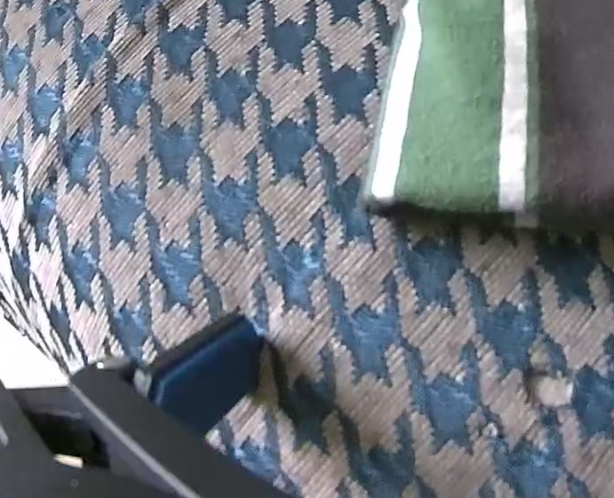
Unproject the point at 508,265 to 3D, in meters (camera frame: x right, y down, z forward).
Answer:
(0.047, 0.004, 0.151)

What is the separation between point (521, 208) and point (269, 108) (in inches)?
2.97

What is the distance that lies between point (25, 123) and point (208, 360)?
0.120m

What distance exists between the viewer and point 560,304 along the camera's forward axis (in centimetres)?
14.5

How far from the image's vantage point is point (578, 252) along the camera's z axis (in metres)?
0.148

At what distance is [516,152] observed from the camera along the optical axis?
0.460 feet

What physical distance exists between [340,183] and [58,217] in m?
0.087

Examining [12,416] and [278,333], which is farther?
[278,333]

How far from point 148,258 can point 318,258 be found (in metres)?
0.047

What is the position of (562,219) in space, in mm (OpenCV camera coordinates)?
(59, -6, 148)

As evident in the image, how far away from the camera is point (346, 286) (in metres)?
0.160

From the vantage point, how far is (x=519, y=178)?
13.8cm

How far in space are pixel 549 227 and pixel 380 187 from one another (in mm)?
41

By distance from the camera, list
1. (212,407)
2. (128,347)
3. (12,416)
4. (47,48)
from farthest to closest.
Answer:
1. (47,48)
2. (128,347)
3. (212,407)
4. (12,416)

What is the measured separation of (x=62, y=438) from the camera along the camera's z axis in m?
0.096

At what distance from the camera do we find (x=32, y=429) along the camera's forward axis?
0.276ft

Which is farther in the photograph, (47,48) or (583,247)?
(47,48)

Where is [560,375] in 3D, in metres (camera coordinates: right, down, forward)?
(0.056, 0.030, 0.141)

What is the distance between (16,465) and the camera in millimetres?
75

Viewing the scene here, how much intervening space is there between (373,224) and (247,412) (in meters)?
0.056

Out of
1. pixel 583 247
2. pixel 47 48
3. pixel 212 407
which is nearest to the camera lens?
pixel 212 407

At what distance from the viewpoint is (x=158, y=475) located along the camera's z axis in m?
0.078
